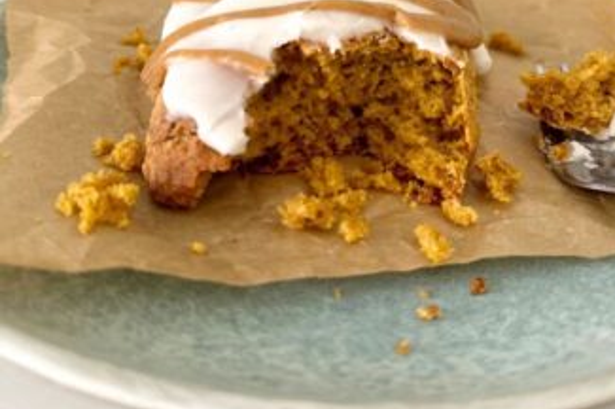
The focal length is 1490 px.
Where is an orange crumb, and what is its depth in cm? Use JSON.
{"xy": [589, 91], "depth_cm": 38.1}
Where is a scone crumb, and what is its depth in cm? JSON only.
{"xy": [99, 199], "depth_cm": 33.4}
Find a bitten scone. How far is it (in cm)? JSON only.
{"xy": [316, 74], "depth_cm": 37.6}
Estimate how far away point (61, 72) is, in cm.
39.3
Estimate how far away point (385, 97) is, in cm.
38.1
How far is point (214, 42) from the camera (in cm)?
36.1
